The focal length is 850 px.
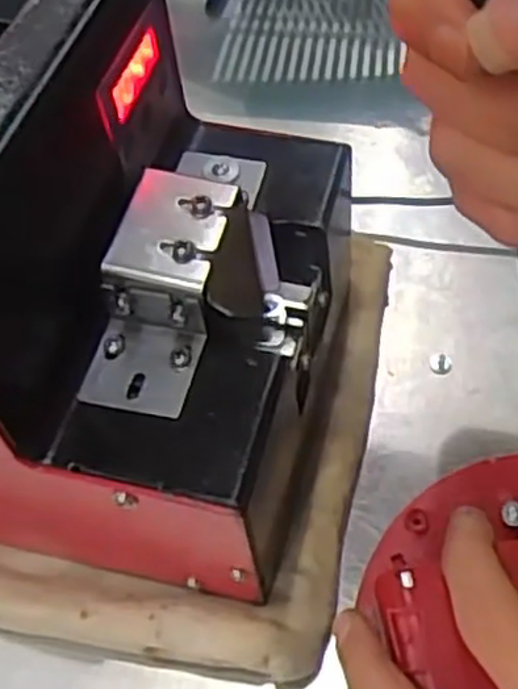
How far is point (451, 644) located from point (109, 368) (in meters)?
0.124

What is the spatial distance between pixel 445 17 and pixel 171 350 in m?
0.114

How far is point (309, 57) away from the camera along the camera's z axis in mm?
501

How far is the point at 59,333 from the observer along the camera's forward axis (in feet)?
0.778

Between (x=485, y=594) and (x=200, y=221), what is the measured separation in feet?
0.411

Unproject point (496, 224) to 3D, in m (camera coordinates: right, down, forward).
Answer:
(0.057, -0.029, 0.200)

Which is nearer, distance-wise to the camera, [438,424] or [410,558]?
[410,558]

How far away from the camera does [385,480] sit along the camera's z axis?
34.8 centimetres

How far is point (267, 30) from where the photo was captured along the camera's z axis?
0.494 metres

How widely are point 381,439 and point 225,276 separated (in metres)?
0.146

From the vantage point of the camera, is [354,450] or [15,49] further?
[354,450]

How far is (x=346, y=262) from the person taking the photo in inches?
13.08

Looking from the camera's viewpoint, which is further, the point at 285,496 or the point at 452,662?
the point at 285,496

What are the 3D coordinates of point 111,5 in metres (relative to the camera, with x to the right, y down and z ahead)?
(-0.040, -0.091, 0.222)

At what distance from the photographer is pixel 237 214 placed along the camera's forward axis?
9.25 inches

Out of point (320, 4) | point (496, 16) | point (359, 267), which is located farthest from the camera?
point (320, 4)

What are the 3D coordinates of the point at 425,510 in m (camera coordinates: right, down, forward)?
(0.056, 0.055, 0.290)

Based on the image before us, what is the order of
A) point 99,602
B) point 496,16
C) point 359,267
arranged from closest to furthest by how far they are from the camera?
point 496,16 → point 99,602 → point 359,267

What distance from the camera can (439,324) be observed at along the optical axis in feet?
1.110

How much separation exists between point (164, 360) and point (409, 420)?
145 millimetres

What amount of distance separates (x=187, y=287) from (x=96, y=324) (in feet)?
0.103

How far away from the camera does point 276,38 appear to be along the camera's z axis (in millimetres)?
496

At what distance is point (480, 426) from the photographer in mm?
343
